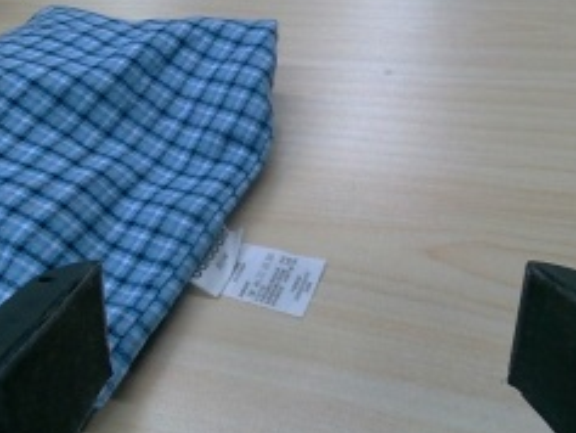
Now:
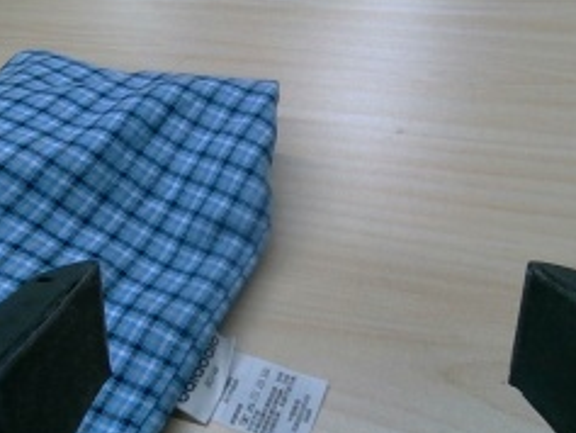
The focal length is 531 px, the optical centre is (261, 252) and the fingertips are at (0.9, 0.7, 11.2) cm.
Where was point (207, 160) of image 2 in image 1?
[215, 84]
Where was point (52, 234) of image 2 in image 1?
[79, 142]
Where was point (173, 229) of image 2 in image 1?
[186, 143]
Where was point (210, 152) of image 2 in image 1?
[217, 77]
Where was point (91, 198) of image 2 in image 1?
[112, 114]
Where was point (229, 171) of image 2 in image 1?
[235, 91]
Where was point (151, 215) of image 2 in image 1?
[166, 131]
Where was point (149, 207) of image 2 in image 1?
[164, 125]
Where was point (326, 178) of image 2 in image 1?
[321, 110]
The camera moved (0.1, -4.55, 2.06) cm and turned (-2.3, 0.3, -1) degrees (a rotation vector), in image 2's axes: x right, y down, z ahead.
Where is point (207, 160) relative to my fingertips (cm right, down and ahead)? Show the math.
Match in image 1: (215, 84)
Lens distortion: small
Without the rotation = (215, 84) rotated by (2.3, -0.3, 1) degrees = (215, 59)
Disparity in y = 59 - 160 = -101 px
Pixels from centre = 59 - 252 = -193 px
Depth = (focal length * move down - pixels from centre * move ahead) / disparity = (531 * (-4.55) - (-193) * 2.06) / (-101) = (-2416.05 - (-397.58)) / (-101) = -2018.47 / (-101) = 20.0 cm
Right of the camera = (x - centre x) * depth / focal length = (207 - 261) * 20.0 / 531 = -2.0 cm
Down from the camera = (y - centre y) * depth / focal length = (160 - 252) * 20.0 / 531 = -3.5 cm
Offset = (right, down, depth) - fingertips = (-2.0, -3.5, 20.0) - (0.9, 0.7, 11.2) = (-2.9, -4.2, 8.8) cm
Is that point where the fingertips would close? no
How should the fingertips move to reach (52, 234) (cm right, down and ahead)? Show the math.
Match in image 1: (79, 142)
Lens distortion: small
Without the rotation = (79, 142) rotated by (2.3, -0.3, 1) degrees = (76, 116)
Disparity in y = 116 - 234 = -118 px
Pixels from centre = 116 - 252 = -136 px
Depth = (focal length * move down - pixels from centre * move ahead) / disparity = (531 * (-4.55) - (-136) * 2.06) / (-118) = (-2416.05 - (-280.16)) / (-118) = -2135.89 / (-118) = 18.1 cm
Right of the camera = (x - centre x) * depth / focal length = (52 - 261) * 18.1 / 531 = -7.1 cm
Down from the camera = (y - centre y) * depth / focal length = (234 - 252) * 18.1 / 531 = -0.6 cm
Offset = (right, down, depth) - fingertips = (-7.1, -0.6, 18.1) - (0.9, 0.7, 11.2) = (-8.0, -1.3, 6.9) cm
Is that point where the fingertips would close? no
